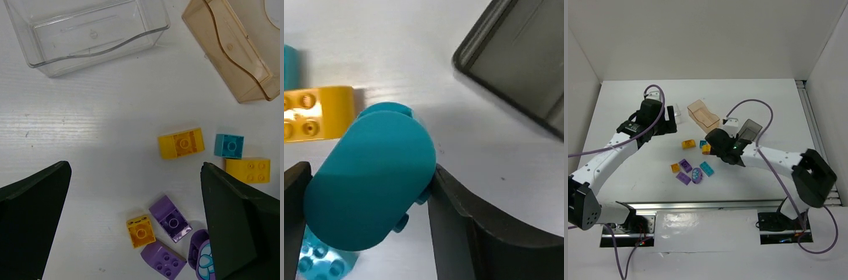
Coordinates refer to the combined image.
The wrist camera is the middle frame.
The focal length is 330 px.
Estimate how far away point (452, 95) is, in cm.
21.8
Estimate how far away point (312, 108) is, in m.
0.194
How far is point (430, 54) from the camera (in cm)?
21.9
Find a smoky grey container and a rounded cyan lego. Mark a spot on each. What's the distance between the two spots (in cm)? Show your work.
Smoky grey container: pixel (562, 35), depth ≈ 20.5 cm
Rounded cyan lego: pixel (375, 165), depth ≈ 13.1 cm
Offset in the image plane ≈ 13.7 cm
Depth offset = 20.5 - 13.1 = 7.4 cm
Total distance = sqrt(offset in the image plane^2 + depth offset^2) = sqrt(13.7^2 + 7.4^2) = 15.6 cm
